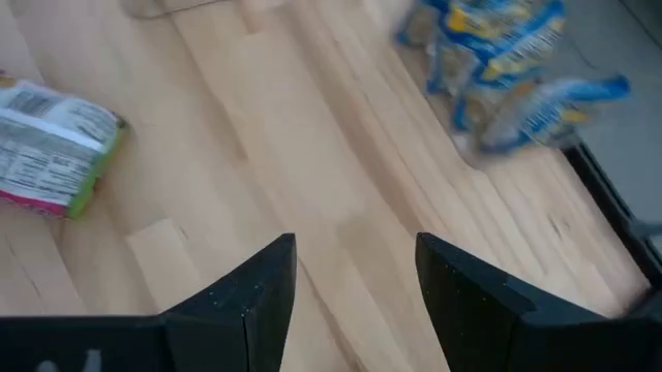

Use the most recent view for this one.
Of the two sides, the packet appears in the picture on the left.
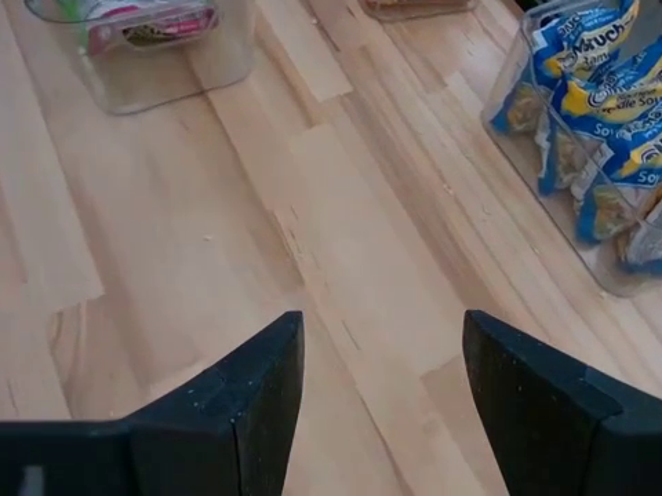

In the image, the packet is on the right.
